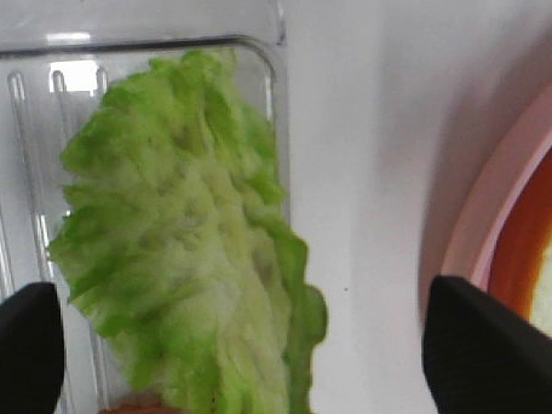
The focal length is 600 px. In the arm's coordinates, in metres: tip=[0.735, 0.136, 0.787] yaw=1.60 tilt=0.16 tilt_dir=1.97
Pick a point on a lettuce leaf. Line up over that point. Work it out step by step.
Lettuce leaf: at (183, 252)
Going straight down, the gripper lands at: (228, 277)
Error right in the picture ≈ -0.008 m
Error up in the picture ≈ -0.004 m
Picture right, in the arm's axes = (cos(yaw), sin(yaw)) = (cos(1.60), sin(1.60)) = (-0.029, 1.000)
Picture up, in the arm's axes = (-sin(yaw), cos(yaw)) = (-1.000, -0.029)
Move = error right × picture right + error up × picture up = -0.008 × (-0.029, 1.000) + (-0.004) × (-1.000, -0.029) = (0.004, -0.008) m
New position = tip + move = (0.735, 0.136) + (0.004, -0.008) = (0.739, 0.128) m
Length of the move = √(0.004² + (-0.008)²) = 0.009 m
Lined up before moving (within 0.02 m)? 0.009 < 0.02, so yes
